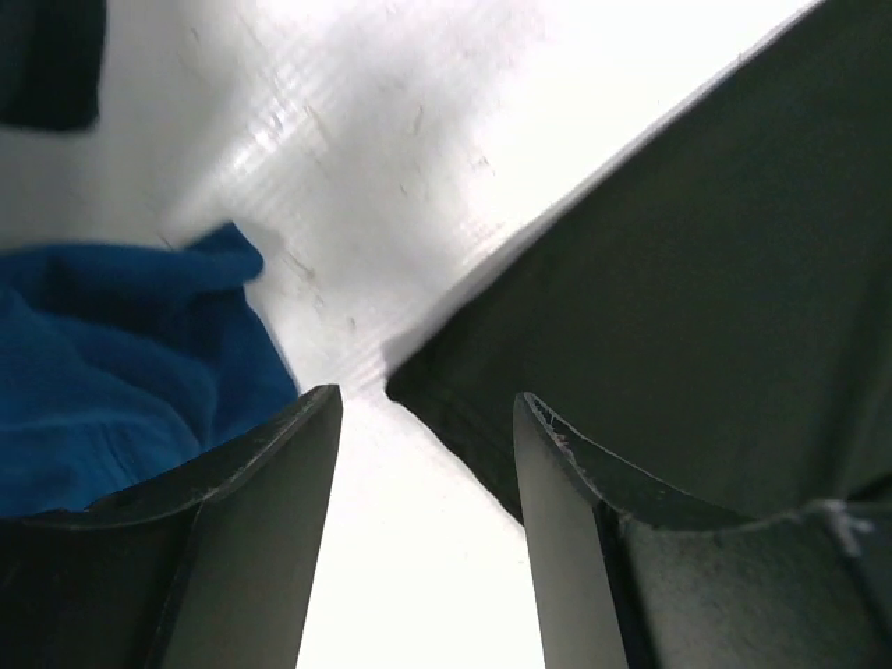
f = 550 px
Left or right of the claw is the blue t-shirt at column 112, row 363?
left

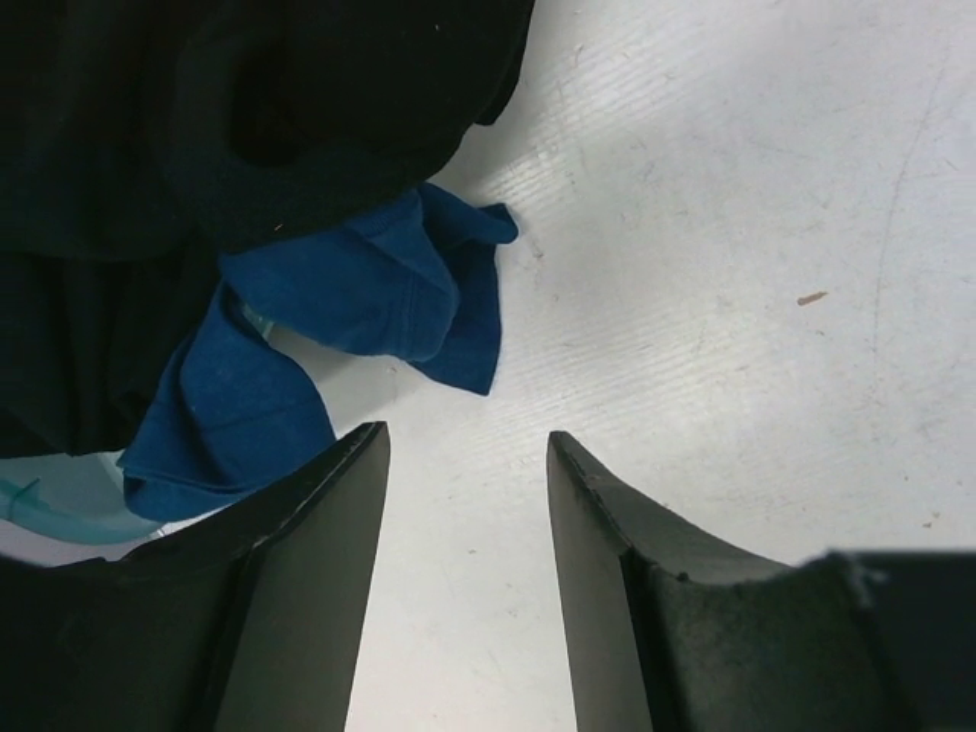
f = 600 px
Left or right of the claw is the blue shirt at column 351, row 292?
left

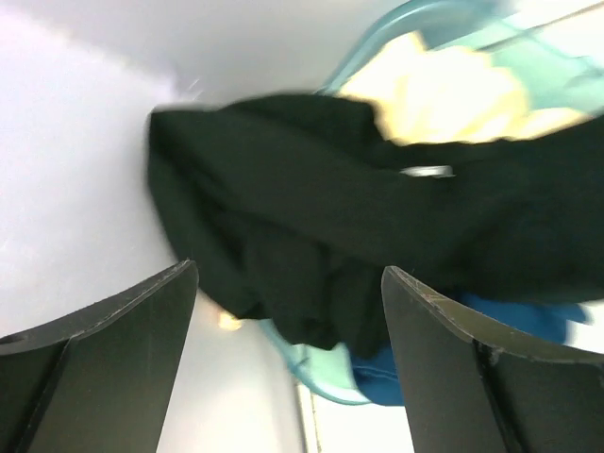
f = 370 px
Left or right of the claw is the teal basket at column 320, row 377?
right

